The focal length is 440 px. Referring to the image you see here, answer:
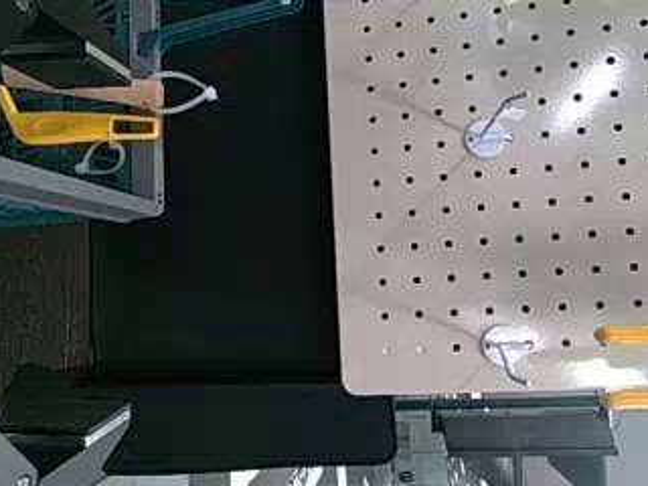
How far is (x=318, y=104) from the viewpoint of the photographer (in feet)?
1.40

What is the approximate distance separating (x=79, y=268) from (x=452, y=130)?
0.38 m

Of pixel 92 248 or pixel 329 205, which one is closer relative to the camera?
pixel 329 205

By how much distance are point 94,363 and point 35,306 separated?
8.8cm

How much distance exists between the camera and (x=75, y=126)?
0.994 feet

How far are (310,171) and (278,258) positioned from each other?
89mm

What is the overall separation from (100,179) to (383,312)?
0.24 metres

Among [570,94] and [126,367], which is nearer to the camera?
[570,94]

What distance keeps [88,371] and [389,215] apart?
1.096ft

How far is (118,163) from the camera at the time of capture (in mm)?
318

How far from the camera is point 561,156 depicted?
35.7cm

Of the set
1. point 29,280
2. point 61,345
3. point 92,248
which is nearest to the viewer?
point 29,280

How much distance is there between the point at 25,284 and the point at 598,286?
478mm

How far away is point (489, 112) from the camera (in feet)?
1.22

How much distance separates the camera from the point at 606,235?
34.4cm

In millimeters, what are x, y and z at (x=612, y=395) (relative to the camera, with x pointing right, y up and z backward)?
(176, -93, -256)

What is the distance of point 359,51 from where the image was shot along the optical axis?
40.1cm

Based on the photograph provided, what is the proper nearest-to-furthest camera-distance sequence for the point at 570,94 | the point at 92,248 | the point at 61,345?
the point at 570,94 → the point at 61,345 → the point at 92,248

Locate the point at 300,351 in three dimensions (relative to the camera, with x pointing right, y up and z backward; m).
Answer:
(-0.021, -0.100, -0.405)

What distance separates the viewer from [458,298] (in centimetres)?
36.2

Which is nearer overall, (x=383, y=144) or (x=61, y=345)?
(x=383, y=144)

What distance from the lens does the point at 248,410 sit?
0.43m

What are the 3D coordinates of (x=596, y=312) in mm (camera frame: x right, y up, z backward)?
(219, -56, -340)
